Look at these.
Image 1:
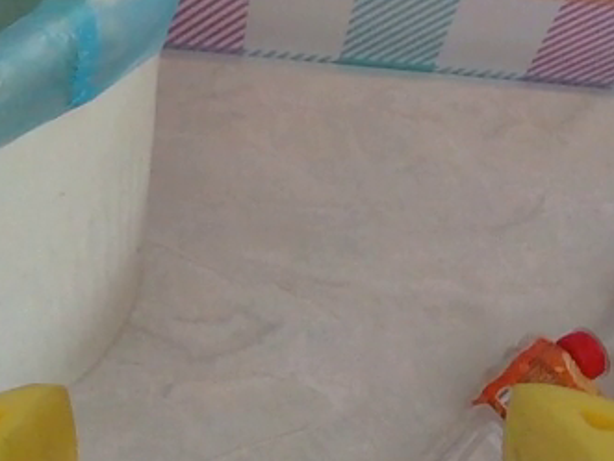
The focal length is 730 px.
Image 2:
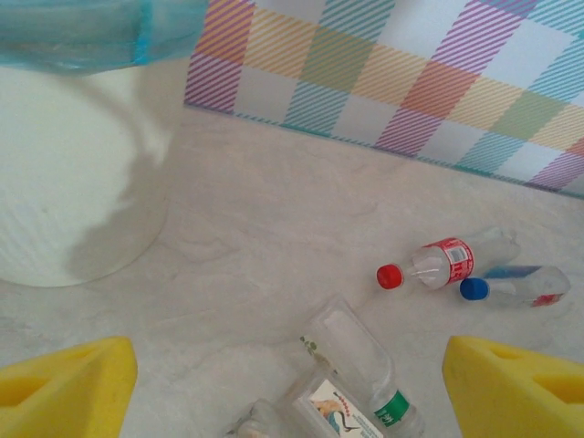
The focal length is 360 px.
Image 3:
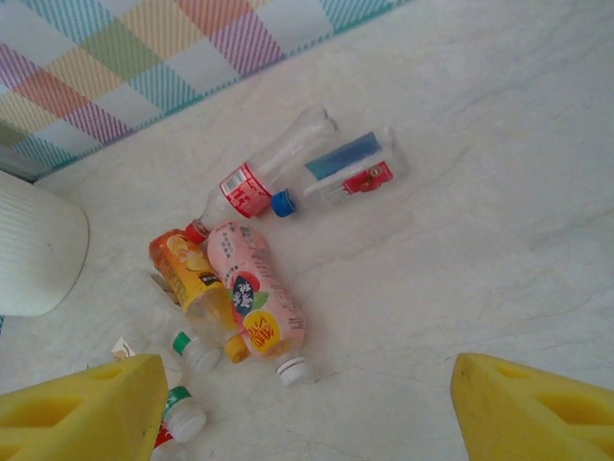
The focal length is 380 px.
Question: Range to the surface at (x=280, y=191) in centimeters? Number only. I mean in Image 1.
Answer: 54.9

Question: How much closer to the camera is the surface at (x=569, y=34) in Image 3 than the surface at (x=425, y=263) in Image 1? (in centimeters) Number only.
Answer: 13.8

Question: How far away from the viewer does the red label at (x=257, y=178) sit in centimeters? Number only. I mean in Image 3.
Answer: 45.9

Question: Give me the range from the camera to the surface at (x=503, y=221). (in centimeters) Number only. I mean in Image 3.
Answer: 37.1

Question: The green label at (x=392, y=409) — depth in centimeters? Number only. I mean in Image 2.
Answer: 35.4

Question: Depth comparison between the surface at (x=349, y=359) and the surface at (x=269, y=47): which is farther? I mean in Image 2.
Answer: surface at (x=269, y=47)

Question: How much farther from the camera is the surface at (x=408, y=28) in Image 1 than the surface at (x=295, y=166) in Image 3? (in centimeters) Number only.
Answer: 16.0

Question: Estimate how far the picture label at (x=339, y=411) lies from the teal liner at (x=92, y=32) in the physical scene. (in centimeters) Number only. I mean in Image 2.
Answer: 33.2

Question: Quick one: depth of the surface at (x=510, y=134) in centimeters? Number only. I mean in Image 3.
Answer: 39.3

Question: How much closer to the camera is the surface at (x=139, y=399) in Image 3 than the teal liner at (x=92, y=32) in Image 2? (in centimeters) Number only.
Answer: 7.9

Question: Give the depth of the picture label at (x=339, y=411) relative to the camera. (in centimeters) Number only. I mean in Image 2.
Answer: 32.1

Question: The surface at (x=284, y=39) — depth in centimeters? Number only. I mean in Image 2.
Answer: 50.2

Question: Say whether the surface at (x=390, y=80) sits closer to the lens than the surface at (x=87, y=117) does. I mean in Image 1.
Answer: no

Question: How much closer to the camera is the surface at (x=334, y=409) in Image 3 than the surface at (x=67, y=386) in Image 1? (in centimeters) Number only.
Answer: 5.9

